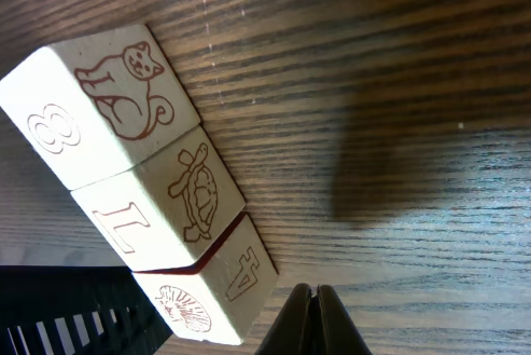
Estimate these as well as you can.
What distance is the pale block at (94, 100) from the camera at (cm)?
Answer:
7.8
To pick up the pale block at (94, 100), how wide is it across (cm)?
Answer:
4.0
